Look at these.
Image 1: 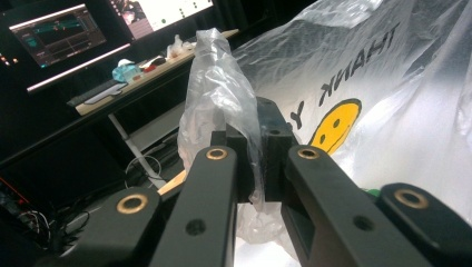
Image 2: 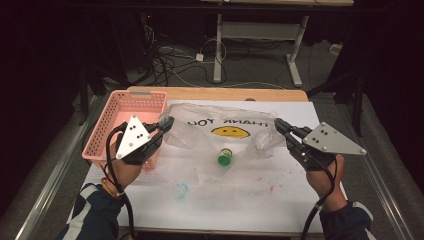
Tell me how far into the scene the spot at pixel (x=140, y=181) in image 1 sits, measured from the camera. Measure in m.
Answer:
1.7
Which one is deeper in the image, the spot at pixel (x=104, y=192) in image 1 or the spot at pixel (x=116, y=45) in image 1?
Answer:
spot at pixel (x=104, y=192) in image 1
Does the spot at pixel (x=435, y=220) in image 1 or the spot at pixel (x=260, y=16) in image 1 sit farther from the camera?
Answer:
spot at pixel (x=260, y=16) in image 1
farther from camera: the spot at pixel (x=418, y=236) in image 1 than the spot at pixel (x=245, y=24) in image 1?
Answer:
no
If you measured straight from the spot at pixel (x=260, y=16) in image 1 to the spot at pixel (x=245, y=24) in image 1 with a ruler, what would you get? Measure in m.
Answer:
0.1
